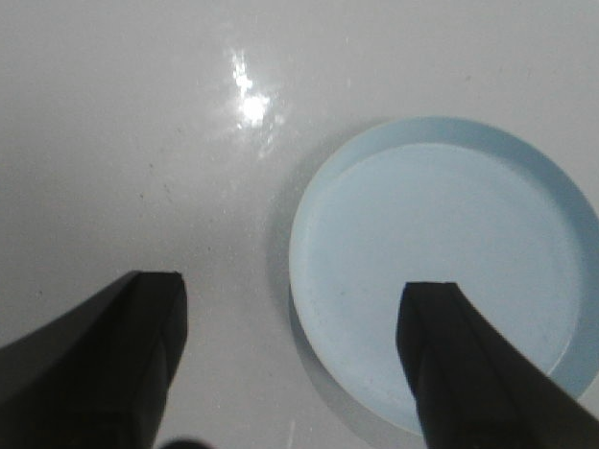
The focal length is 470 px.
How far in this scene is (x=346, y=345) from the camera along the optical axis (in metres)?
0.265

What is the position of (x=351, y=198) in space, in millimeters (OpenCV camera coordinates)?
(32, -16, 289)

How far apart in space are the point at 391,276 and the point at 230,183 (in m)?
0.111

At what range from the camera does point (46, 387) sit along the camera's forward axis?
72mm

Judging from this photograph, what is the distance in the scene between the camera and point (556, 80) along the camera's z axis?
0.321 m

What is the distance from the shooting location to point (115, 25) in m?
0.312

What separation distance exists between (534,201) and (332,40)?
169 millimetres

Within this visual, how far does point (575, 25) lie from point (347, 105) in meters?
0.182

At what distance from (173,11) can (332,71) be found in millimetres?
118

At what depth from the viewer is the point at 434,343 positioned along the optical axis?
3.52 inches

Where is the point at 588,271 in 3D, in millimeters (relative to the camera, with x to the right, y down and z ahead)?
(173, 28, 286)

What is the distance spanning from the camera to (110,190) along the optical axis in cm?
28.1

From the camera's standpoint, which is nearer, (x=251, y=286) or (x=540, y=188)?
(x=251, y=286)

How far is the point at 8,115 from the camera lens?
290mm

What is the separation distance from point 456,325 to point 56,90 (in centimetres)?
29.3

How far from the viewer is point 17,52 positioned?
0.302m

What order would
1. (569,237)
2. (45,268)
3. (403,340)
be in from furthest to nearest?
1. (569,237)
2. (45,268)
3. (403,340)

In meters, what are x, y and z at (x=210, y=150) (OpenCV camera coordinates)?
(-0.055, -0.046, 0.291)

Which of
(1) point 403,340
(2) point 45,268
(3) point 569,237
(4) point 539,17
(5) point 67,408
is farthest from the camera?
(4) point 539,17

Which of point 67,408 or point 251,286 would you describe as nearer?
point 67,408

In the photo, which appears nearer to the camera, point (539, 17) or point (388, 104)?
point (388, 104)

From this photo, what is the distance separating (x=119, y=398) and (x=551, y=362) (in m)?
0.265

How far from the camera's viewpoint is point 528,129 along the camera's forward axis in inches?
12.21
